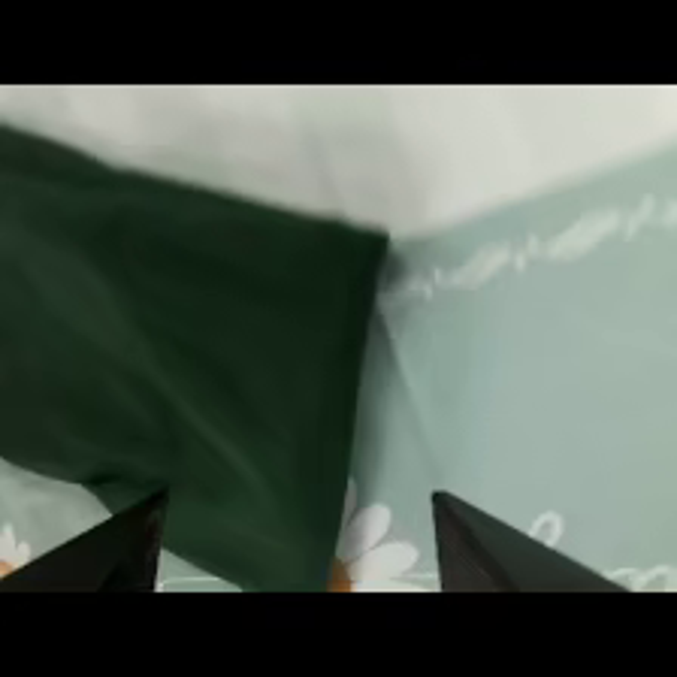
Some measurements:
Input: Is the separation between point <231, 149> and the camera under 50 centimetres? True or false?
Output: true
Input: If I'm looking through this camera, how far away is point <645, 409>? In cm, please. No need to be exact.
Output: about 21 centimetres
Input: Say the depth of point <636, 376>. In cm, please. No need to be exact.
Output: about 21 centimetres
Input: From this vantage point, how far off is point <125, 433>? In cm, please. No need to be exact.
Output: about 36 centimetres
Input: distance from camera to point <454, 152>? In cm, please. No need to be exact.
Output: about 23 centimetres
